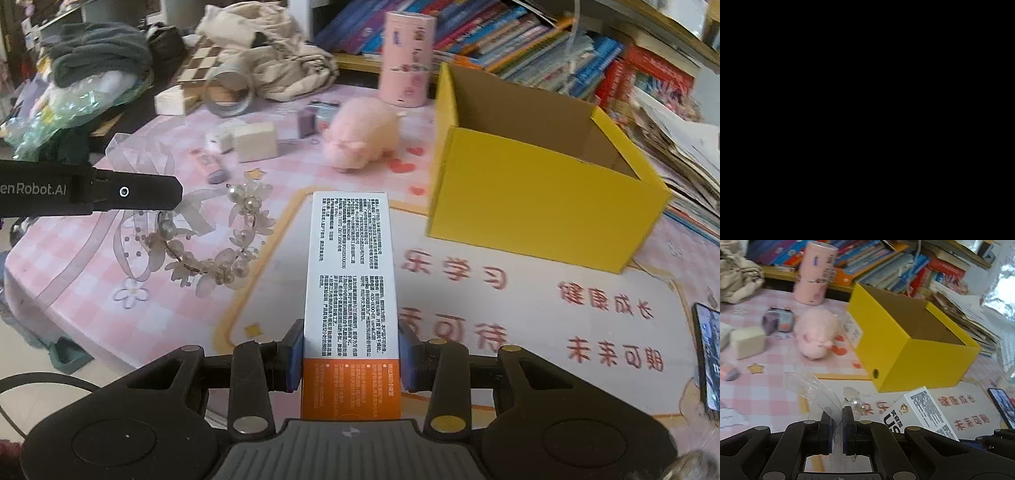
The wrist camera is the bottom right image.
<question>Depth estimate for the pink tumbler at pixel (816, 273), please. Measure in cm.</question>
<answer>52.2</answer>
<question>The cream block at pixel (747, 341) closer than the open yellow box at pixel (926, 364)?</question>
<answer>Yes</answer>
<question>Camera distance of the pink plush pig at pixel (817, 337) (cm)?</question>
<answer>36.7</answer>
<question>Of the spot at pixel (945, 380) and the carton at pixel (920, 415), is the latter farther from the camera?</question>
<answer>No</answer>
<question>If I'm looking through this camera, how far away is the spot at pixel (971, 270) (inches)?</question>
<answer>35.2</answer>
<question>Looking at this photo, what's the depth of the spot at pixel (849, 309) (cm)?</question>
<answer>49.9</answer>
